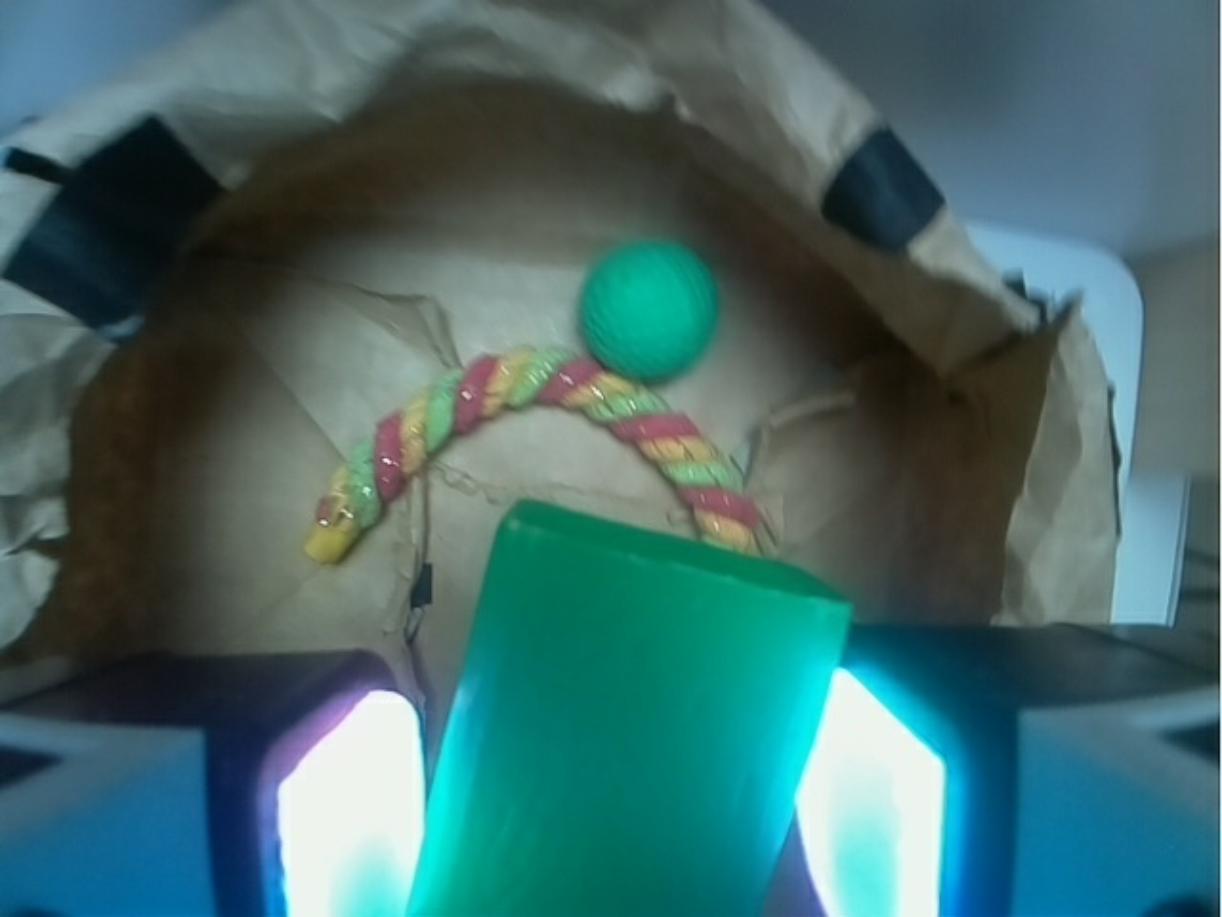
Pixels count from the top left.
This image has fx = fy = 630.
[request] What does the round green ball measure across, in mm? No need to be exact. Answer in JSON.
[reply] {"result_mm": 40}
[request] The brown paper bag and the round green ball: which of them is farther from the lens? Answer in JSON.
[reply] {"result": "round green ball"}
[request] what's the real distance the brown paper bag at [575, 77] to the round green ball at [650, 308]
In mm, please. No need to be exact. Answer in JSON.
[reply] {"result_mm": 66}
